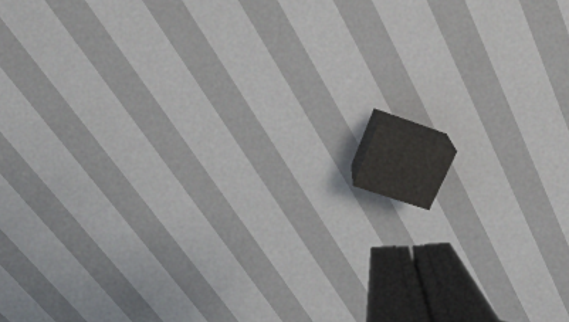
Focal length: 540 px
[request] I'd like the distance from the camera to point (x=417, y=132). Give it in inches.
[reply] around 8.5 inches
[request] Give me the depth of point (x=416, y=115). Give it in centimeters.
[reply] around 22.8 centimeters
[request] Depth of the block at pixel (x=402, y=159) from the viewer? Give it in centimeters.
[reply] around 21.3 centimeters
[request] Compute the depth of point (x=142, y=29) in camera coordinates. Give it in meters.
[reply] around 0.224 meters
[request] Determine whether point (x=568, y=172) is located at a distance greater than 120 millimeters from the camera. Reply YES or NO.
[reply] YES
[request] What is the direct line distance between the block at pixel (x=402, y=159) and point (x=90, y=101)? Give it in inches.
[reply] around 5.1 inches
